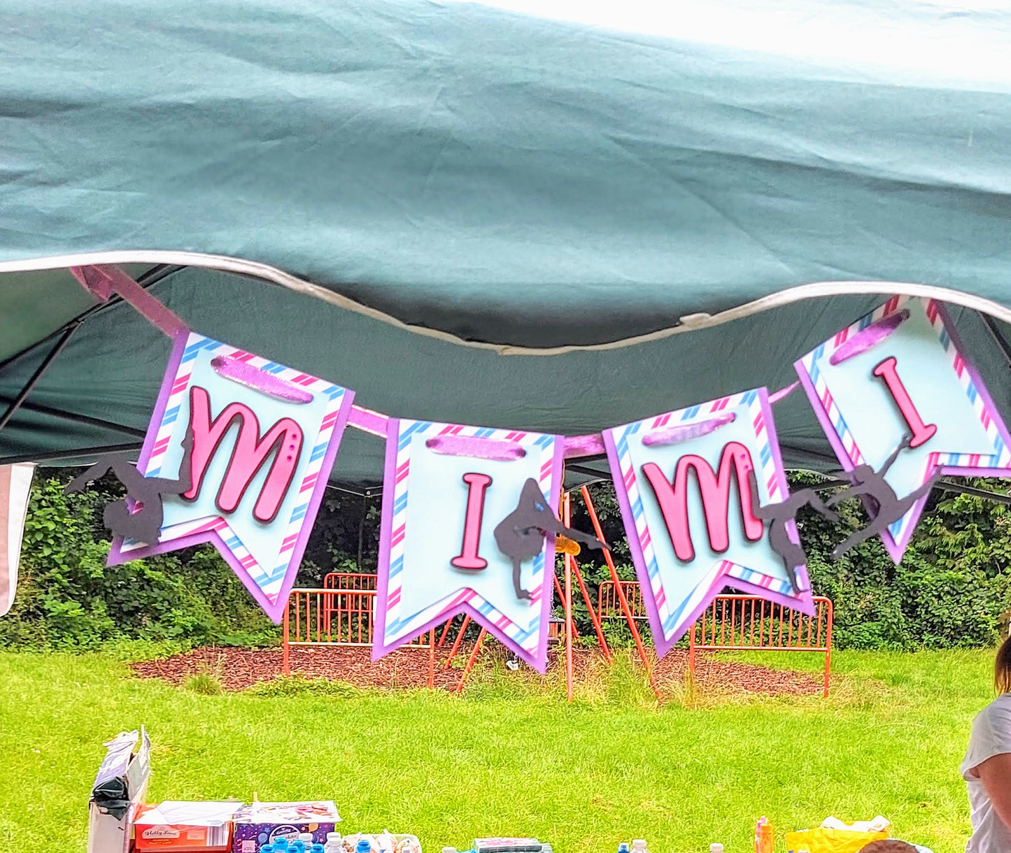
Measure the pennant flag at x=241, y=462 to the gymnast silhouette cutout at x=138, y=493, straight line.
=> 0.08 m
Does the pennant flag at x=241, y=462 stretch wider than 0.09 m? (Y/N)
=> Y
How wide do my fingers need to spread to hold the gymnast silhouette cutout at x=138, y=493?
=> 0.10 m
